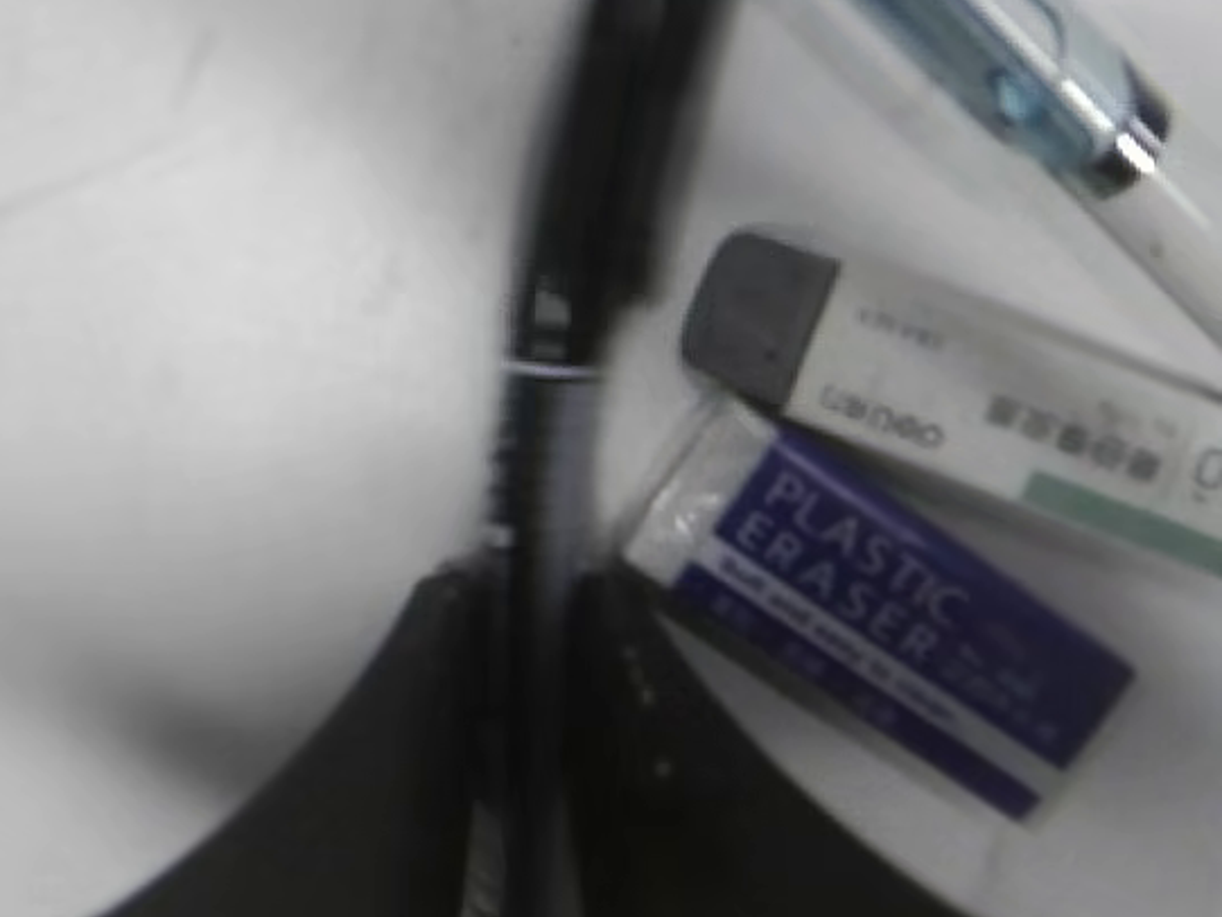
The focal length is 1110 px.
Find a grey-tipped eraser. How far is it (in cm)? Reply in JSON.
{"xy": [952, 391], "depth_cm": 10.3}
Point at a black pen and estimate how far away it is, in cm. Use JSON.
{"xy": [595, 199], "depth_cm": 10.9}
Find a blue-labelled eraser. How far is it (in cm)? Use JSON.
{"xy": [884, 606], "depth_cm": 10.4}
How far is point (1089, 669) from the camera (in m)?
0.106
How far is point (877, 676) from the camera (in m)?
0.106
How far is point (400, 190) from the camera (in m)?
0.112
